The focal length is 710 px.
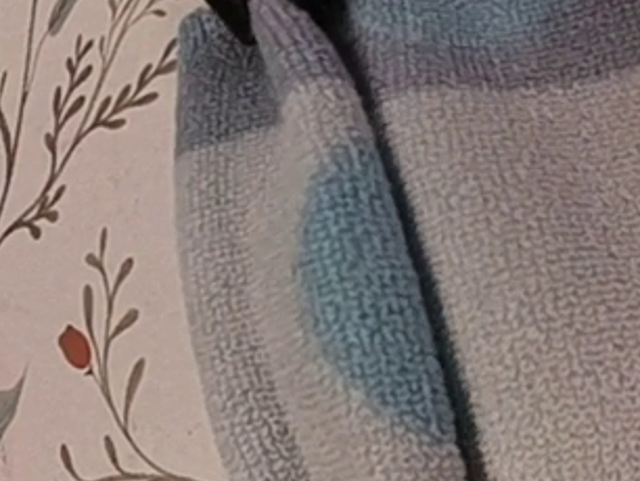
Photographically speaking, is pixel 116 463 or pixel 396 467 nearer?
pixel 396 467

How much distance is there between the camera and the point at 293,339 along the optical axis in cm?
9.8

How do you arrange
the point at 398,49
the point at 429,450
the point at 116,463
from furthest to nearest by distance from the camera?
1. the point at 116,463
2. the point at 398,49
3. the point at 429,450

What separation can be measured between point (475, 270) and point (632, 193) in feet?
0.08

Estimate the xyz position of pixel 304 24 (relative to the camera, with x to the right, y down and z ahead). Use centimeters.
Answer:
(-0.3, -3.4, 10.8)

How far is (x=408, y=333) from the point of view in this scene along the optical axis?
3.59 inches

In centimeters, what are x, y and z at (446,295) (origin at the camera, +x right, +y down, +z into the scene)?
(1.7, 0.7, 9.4)

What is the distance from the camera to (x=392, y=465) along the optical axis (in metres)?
0.09

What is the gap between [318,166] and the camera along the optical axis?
9.9 centimetres

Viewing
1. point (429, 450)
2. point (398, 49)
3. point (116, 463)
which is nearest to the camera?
point (429, 450)

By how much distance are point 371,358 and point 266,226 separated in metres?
0.03

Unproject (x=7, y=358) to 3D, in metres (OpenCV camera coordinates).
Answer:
(-0.072, 0.026, 0.152)

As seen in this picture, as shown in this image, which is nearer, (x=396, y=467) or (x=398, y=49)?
(x=396, y=467)

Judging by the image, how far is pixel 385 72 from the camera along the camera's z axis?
106mm

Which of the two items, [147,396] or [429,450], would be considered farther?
[147,396]

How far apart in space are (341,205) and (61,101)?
97 millimetres

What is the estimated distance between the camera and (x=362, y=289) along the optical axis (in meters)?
0.09

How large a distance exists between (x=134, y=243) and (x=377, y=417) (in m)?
0.07

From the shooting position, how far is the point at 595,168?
0.310 feet

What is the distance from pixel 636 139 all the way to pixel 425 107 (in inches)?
1.22

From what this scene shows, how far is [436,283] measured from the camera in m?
0.09

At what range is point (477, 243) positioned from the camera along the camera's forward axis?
0.309ft
